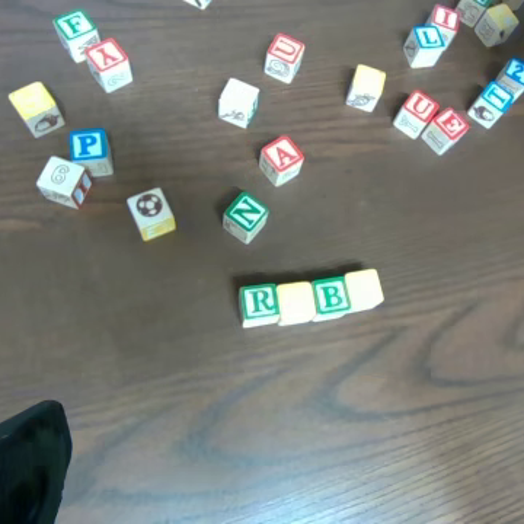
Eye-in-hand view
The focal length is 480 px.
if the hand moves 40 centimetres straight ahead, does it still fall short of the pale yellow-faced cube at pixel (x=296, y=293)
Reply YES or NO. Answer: NO
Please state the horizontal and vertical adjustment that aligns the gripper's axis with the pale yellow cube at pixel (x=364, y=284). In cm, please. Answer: right by 6 centimetres, down by 13 centimetres
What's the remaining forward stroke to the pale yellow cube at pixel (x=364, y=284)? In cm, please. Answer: 29 centimetres
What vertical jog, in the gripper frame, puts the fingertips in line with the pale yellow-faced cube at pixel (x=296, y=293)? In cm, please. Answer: down by 13 centimetres
